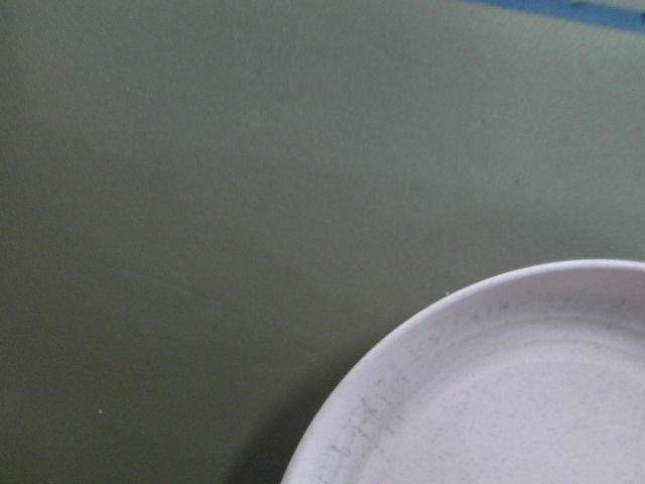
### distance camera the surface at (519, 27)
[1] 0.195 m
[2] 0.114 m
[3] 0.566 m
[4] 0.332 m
[1] 0.195 m

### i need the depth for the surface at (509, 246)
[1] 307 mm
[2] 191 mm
[2] 191 mm

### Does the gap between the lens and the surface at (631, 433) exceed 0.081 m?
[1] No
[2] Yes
[2] Yes

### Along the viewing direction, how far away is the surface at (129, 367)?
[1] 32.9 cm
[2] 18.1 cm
[2] 18.1 cm

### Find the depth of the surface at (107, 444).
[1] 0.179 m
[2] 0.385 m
[1] 0.179 m

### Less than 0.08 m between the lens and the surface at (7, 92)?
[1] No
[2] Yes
[1] No

